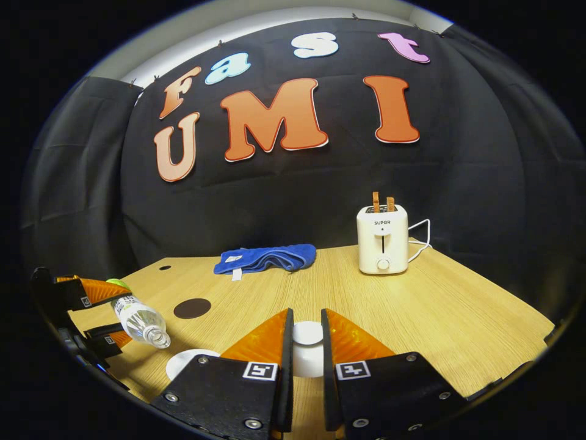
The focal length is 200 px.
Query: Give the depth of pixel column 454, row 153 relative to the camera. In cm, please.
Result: 41.8 cm
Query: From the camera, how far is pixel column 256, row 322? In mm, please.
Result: 287 mm
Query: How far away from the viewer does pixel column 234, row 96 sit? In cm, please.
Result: 56.5 cm
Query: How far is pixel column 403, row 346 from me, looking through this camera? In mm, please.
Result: 167 mm
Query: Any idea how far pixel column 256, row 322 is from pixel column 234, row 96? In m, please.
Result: 0.792 m
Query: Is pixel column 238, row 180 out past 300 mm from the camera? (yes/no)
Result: yes
